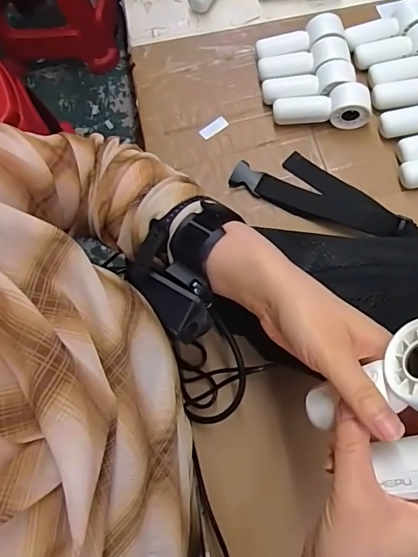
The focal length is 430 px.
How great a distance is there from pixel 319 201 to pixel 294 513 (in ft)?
0.94

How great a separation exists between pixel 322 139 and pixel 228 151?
11.4 cm

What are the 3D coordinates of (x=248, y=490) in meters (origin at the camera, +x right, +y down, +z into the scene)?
(0.039, 0.183, 0.412)

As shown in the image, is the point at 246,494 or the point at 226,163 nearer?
the point at 246,494

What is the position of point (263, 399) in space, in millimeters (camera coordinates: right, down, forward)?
(54, 111, 429)

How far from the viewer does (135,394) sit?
271mm

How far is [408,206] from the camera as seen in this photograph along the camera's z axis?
440 mm

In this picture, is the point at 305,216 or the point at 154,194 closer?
the point at 154,194

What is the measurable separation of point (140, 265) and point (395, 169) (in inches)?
11.81

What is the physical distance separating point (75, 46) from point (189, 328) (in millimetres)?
1313

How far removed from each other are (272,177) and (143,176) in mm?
172

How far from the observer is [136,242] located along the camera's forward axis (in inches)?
13.93

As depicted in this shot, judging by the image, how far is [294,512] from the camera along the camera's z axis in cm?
38.9

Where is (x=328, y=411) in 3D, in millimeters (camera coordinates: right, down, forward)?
(75, 80, 273)

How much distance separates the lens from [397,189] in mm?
445

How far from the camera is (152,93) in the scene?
0.53 m

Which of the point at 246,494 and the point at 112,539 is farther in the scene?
the point at 246,494

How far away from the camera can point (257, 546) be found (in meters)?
0.39

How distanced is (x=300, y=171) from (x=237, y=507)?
331mm

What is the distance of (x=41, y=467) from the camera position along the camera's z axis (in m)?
0.22

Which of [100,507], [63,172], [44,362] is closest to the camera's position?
[44,362]

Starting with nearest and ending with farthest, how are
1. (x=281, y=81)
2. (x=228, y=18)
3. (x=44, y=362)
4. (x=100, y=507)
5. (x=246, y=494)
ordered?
(x=44, y=362), (x=100, y=507), (x=246, y=494), (x=281, y=81), (x=228, y=18)

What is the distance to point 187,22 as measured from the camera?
0.55 m
